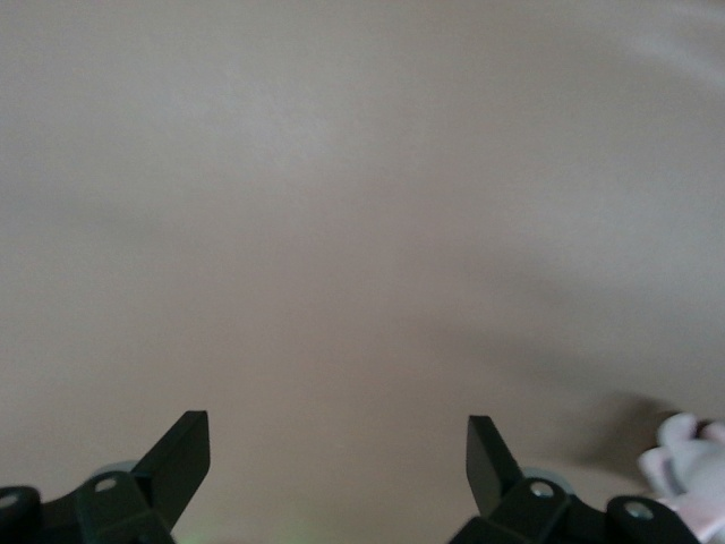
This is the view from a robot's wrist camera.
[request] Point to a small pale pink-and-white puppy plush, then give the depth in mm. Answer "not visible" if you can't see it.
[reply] [687, 466], 523 mm
